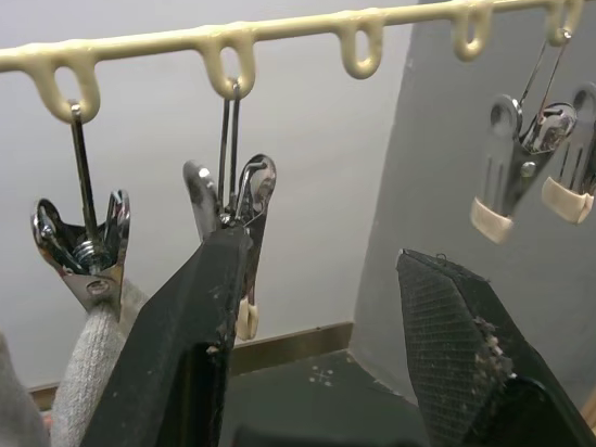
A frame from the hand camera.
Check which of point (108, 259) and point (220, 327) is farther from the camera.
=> point (108, 259)
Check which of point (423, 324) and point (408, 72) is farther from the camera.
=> point (408, 72)
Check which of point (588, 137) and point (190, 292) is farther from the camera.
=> point (588, 137)
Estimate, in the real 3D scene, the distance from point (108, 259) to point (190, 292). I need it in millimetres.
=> approximately 100 mm
